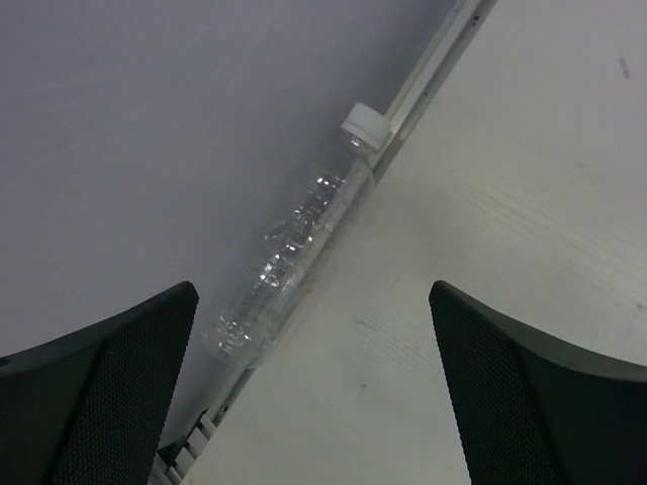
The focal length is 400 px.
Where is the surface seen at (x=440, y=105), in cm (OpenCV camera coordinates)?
(7.7, -9.8, 27.5)

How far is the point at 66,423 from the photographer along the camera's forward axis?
84 mm

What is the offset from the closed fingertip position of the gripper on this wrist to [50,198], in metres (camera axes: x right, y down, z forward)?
(-0.109, -0.044, 0.015)

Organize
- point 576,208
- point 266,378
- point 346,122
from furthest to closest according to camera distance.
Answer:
point 266,378, point 346,122, point 576,208

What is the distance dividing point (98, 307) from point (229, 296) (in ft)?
0.356

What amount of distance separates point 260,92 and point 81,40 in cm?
9.3

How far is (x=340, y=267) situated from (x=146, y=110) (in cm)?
17.9

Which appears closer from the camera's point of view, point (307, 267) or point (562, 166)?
point (562, 166)

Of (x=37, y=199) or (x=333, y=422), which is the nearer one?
(x=37, y=199)

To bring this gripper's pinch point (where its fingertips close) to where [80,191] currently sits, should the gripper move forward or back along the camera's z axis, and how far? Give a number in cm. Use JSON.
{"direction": "forward", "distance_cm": 2.3}

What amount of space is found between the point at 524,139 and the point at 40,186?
263 mm

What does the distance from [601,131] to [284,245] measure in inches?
8.86

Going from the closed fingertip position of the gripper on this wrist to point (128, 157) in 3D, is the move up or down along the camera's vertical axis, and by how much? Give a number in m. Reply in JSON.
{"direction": "up", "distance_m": 0.065}

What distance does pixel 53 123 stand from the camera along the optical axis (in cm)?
14.7

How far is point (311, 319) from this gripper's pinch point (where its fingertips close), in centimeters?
17.3

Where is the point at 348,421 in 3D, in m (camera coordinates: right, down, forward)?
(0.014, 0.136, 0.302)

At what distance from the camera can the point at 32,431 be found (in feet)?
0.247

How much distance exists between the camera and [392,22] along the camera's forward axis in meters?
0.268

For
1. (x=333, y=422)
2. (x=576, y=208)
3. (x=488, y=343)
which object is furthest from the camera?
(x=333, y=422)

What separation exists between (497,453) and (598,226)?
0.655 ft

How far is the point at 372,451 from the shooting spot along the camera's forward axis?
29.4 centimetres

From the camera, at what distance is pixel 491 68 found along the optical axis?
260 millimetres

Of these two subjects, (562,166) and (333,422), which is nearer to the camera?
(562,166)

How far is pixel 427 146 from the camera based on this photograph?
278 millimetres

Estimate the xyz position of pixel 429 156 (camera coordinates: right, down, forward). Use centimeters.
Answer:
(7.0, -6.3, 27.8)

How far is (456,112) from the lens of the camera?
27.0cm

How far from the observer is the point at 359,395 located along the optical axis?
0.299 metres
